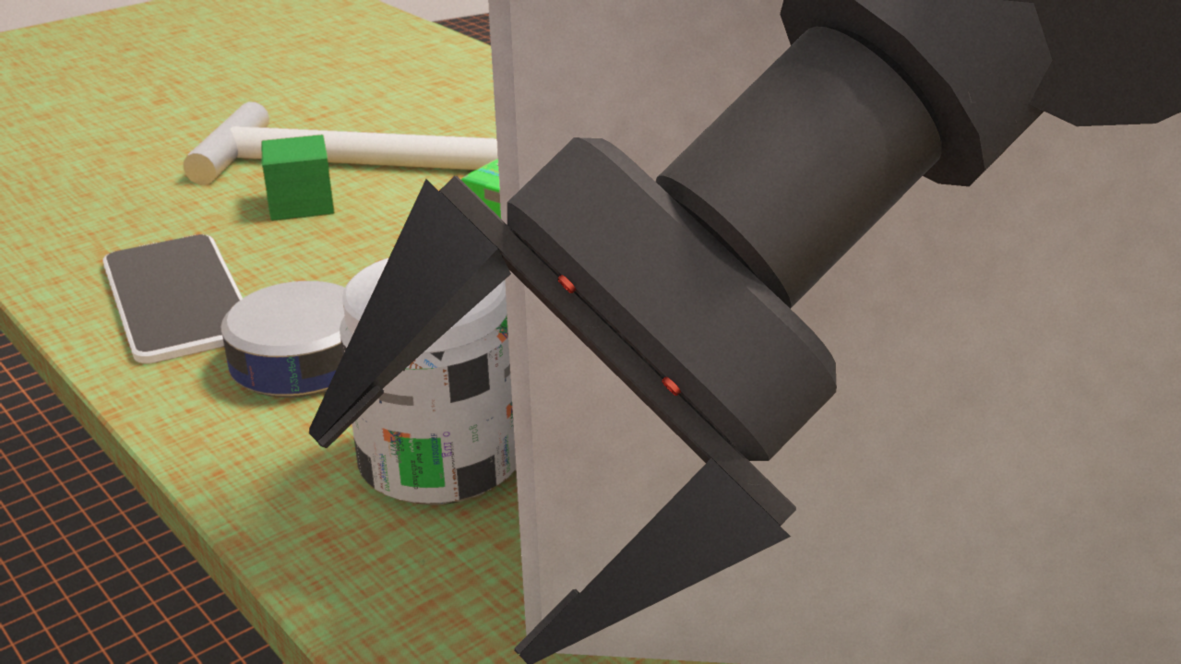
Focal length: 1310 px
Operator: Quick one: depth of the cube at column 297, row 177?
Robot: around 94.5 cm
Operator: What's the z-distance of the can at column 285, row 338 from the camera?
Robot: around 74.3 cm
Operator: What's the depth of the phone at column 172, row 296 in this frame?
Robot: around 84.5 cm
Operator: Need to know how much deeper the hammer at column 339, row 146 is than the spot at column 885, row 349.
Robot: around 55.0 cm
